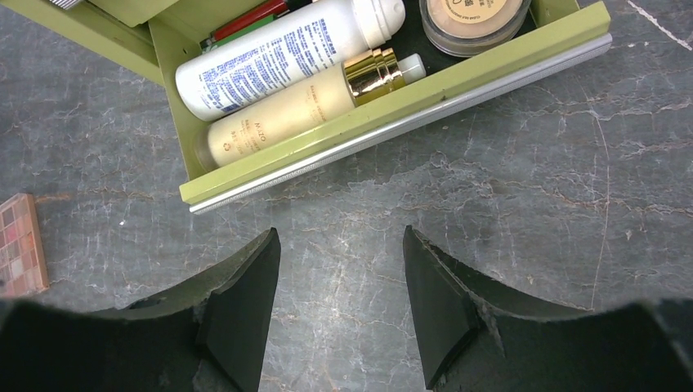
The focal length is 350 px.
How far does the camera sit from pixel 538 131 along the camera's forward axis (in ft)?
0.716

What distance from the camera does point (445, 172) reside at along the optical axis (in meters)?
0.234

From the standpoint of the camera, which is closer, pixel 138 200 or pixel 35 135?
pixel 138 200

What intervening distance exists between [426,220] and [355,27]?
0.129 metres

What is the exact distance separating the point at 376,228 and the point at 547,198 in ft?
0.354

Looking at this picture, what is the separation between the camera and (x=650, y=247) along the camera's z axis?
193 millimetres

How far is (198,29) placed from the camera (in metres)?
0.271

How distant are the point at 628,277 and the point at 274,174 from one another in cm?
20.7

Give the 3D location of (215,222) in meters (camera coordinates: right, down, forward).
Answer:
(-0.106, 0.021, 0.290)

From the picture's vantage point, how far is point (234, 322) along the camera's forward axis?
0.087 metres

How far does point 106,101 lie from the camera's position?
1.153ft

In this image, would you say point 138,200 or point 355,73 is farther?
point 138,200

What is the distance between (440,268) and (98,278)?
1.140ft

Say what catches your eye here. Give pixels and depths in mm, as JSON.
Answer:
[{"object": "drawer", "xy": [392, 106], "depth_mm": 181}]

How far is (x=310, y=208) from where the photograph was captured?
263mm

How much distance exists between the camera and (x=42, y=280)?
0.344 meters

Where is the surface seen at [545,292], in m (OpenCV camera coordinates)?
(0.118, 0.056, 0.207)

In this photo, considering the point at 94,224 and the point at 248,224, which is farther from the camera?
the point at 94,224
